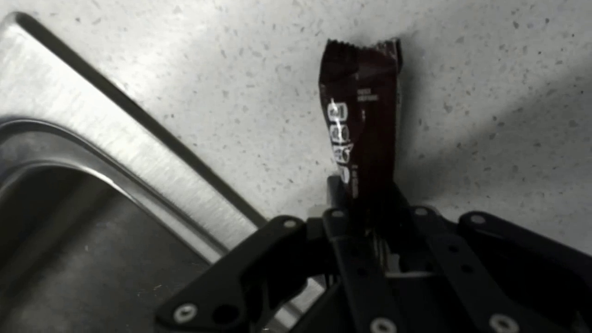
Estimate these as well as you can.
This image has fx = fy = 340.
What's the range from the camera to the bar @ (365, 116)? ~5.0 inches
Kindly provide the distance between the bar @ (365, 116) and the spot at pixel (266, 58). ~2.2 inches
I'd like the distance from the camera to the spot at pixel (534, 179). ~6.5 inches
Say the depth of the spot at pixel (532, 202). ~6.6 inches
How much greater is the camera distance to the spot at pixel (266, 58) than to the spot at pixel (187, 293)? ~2.6 inches
